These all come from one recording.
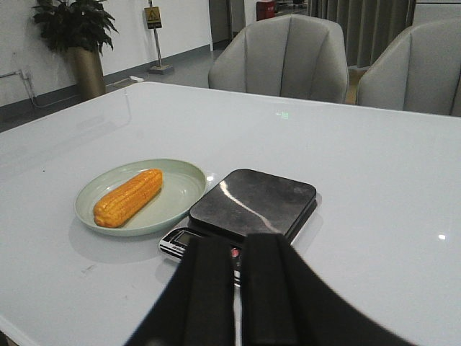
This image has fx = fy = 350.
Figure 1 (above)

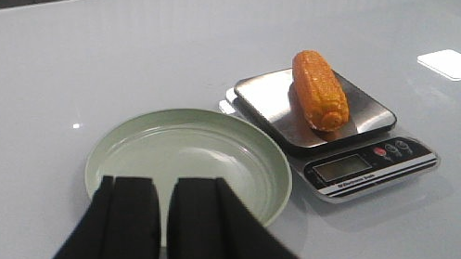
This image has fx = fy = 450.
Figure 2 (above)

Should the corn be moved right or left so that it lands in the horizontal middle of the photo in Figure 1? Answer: right
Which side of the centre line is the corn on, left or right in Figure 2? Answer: right
